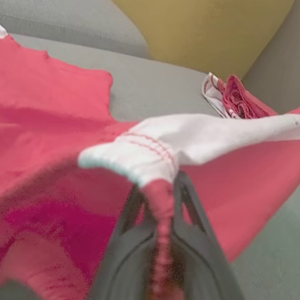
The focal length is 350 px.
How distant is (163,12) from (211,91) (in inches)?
15.19

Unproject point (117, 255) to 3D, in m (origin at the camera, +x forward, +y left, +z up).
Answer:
(0.074, 0.007, -0.023)

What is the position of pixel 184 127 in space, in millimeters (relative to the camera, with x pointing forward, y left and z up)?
(115, -12, 7)

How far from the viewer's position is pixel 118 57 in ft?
1.687

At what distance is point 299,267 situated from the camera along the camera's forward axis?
0.334 metres

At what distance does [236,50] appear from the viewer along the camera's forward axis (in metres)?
0.891

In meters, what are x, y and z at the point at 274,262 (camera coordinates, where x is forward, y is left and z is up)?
(0.316, -0.116, -0.104)

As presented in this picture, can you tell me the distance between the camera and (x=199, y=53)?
83.2cm

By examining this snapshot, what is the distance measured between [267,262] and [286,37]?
31.75 inches

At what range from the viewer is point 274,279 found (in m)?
0.299

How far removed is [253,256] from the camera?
0.303 m

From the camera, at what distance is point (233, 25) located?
2.664ft

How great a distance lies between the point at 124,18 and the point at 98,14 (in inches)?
4.45

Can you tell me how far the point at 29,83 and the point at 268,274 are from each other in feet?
0.893

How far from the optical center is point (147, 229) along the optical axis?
0.082 m

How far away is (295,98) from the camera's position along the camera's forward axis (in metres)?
0.940

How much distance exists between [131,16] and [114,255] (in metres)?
0.912
